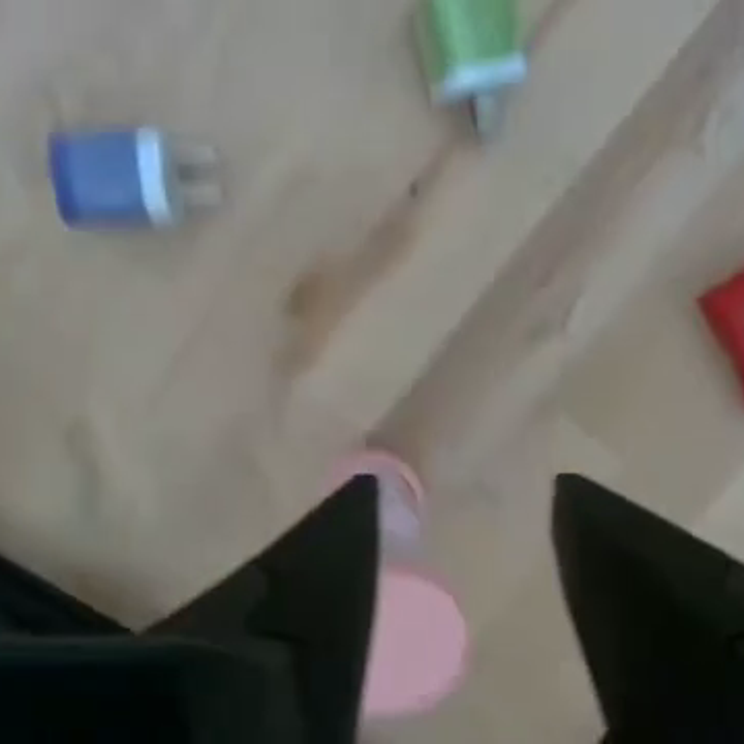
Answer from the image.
In the image, to point at the small pink plastic hourglass at x=399, y=606, up or down for the end effector? Answer in JSON.
=> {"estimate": "down"}
In the image, to point at the blue-and-white plug at x=116, y=174, up or down for the end effector? Answer in JSON.
=> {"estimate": "up"}
How far forward until the jaws are level with the small pink plastic hourglass at x=399, y=606? Answer in cm. No need to be exact. Answer in JSON.
=> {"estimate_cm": 4}
Would the hand remain short of the blue-and-white plug at x=116, y=174 following a 5.3 cm forward move along its axis? Answer in JSON.
=> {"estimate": true}
